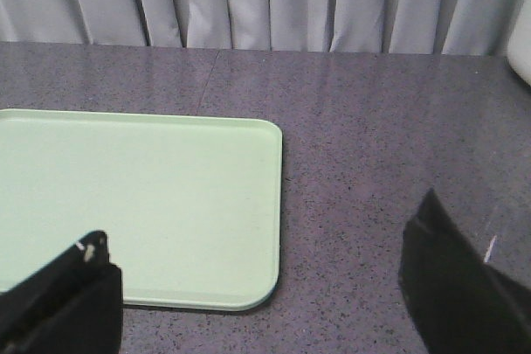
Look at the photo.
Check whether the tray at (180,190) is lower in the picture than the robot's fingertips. No.
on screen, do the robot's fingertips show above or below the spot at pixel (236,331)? Above.
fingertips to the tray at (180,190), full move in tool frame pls 75 mm to the left, then 131 mm down, then 295 mm forward.
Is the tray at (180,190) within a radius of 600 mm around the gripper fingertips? Yes.
